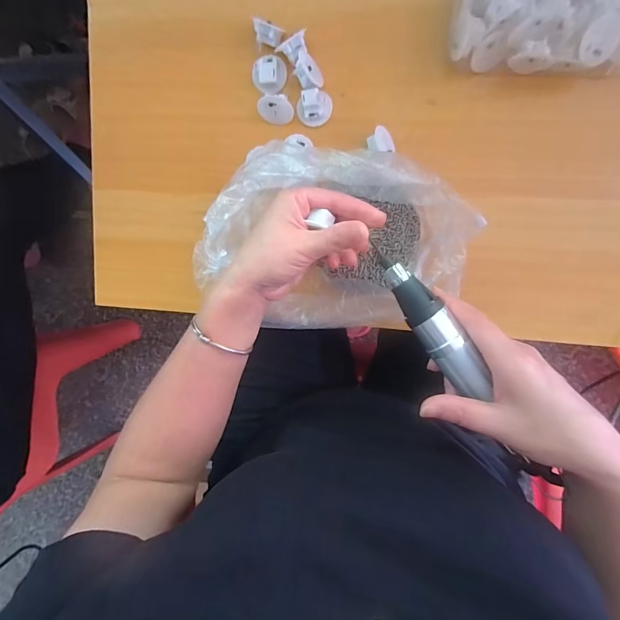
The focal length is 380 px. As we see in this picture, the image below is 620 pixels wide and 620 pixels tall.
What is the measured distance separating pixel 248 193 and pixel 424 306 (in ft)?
0.57

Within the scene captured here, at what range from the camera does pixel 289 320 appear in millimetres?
346

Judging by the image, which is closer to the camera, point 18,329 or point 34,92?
point 18,329

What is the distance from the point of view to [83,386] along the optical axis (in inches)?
43.03

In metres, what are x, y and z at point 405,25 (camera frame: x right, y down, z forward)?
(0.087, -0.259, 0.342)

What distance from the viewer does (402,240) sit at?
13.51 inches

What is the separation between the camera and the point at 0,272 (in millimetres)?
612

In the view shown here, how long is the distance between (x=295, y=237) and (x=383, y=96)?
187 mm

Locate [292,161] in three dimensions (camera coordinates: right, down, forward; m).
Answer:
(-0.015, -0.122, 0.310)

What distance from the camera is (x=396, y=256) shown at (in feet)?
1.13

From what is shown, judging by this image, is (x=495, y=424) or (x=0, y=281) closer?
(x=495, y=424)

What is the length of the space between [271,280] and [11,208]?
58.6 centimetres

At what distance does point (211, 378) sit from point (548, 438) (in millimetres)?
245

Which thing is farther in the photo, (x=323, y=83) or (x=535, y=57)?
(x=323, y=83)

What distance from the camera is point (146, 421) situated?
1.035 ft

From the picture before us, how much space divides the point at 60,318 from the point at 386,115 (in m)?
1.02

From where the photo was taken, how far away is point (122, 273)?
40.9cm

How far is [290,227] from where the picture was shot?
10.86 inches

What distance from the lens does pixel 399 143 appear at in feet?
1.18

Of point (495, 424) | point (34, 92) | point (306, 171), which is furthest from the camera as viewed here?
point (34, 92)

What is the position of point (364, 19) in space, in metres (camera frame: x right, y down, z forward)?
(0.051, -0.269, 0.348)

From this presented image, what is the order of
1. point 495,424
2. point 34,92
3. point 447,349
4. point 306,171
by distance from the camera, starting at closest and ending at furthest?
point 495,424 < point 447,349 < point 306,171 < point 34,92
